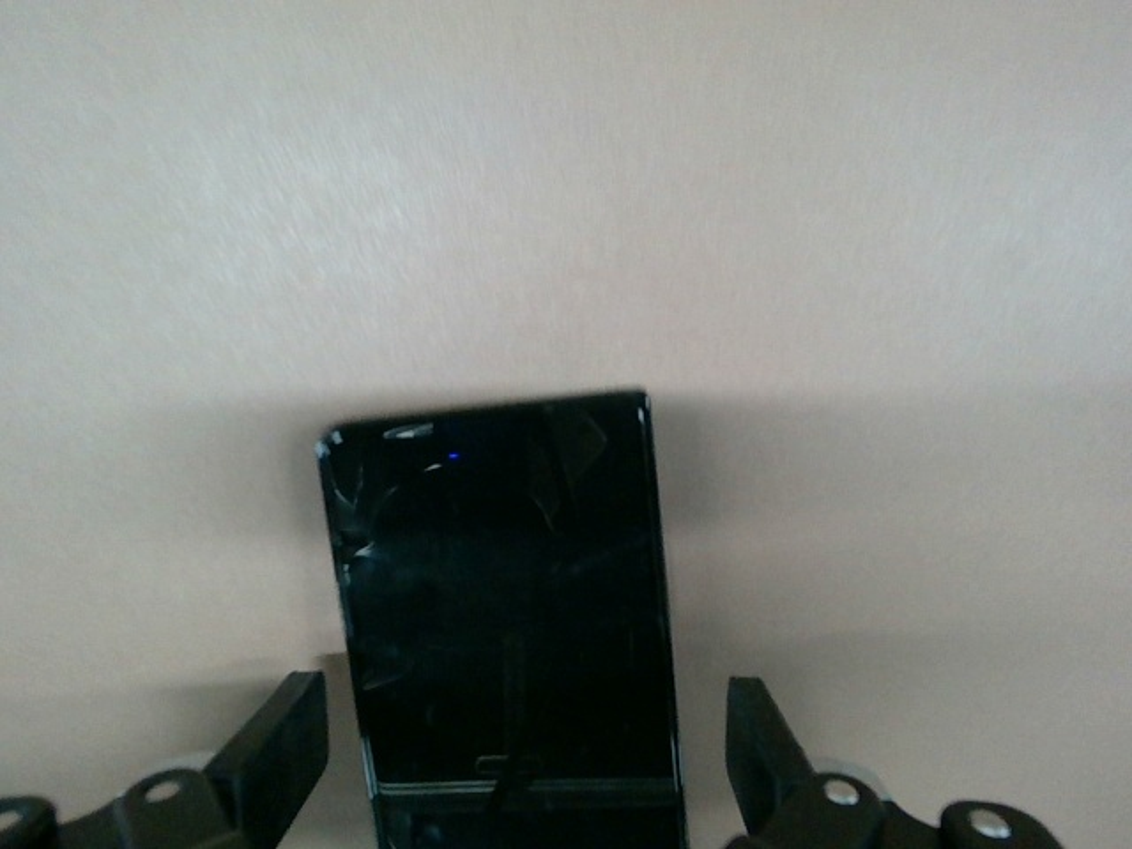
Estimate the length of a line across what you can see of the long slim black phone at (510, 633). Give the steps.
Physical size: about 6.8 cm
Opposite edges: (347, 650), (667, 618)
Apparent size = sqrt((667 - 347)^2 + (650 - 618)^2) = 322 px
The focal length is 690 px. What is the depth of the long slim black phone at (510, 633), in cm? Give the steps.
Distance from the camera = focal length * physical size / apparent size = 690 * 6.8 / 322 = 14.6 cm
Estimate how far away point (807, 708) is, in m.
0.174
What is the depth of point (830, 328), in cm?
16.1
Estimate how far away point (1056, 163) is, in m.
0.163
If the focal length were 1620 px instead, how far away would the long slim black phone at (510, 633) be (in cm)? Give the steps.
Distance from the camera = focal length * physical size / apparent size = 1620 * 6.8 / 322 = 34.2 cm
